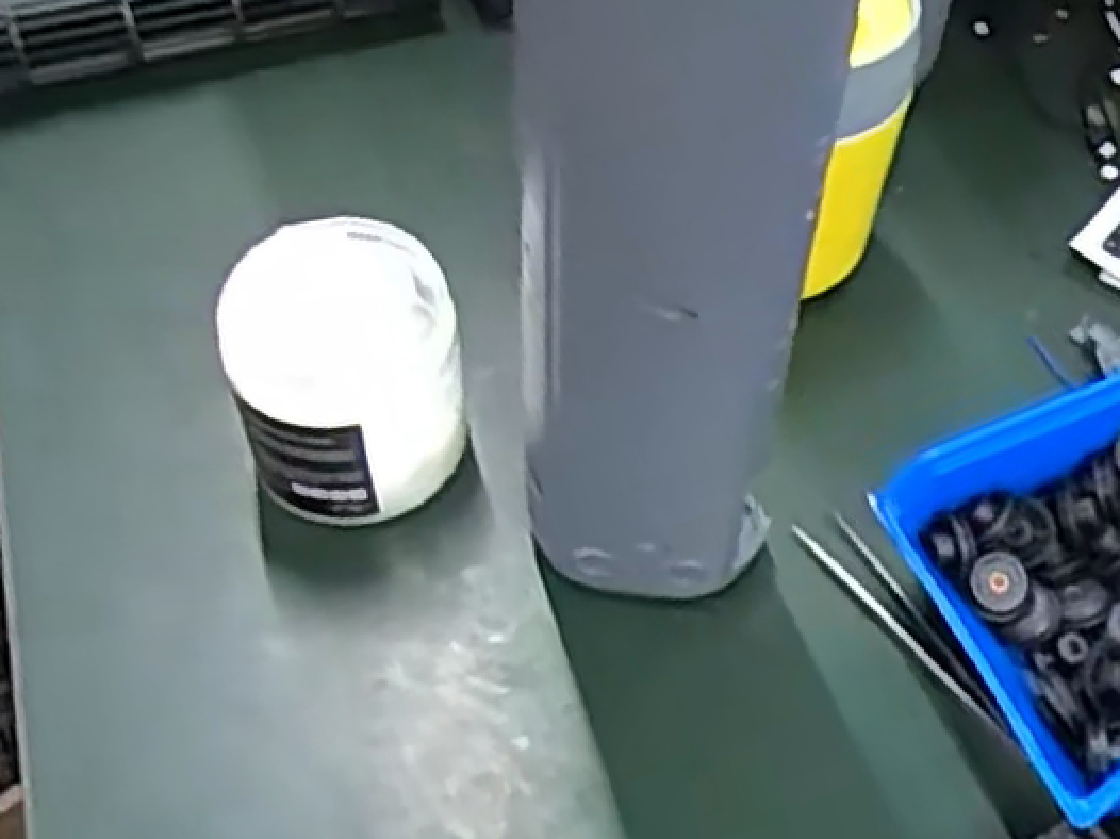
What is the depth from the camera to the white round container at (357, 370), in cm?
46.4
